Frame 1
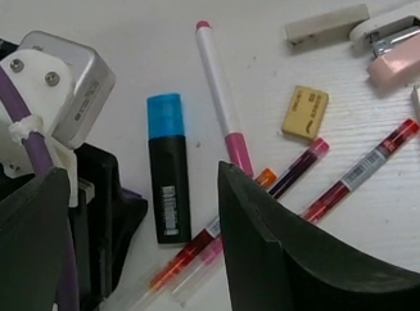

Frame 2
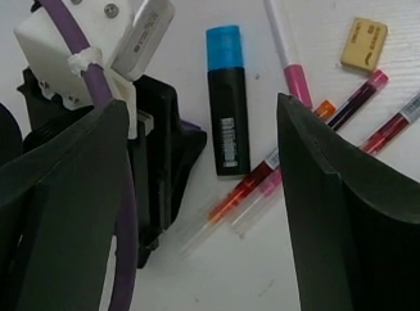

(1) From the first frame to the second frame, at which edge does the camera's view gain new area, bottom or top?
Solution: Bottom.
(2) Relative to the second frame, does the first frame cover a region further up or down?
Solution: Up.
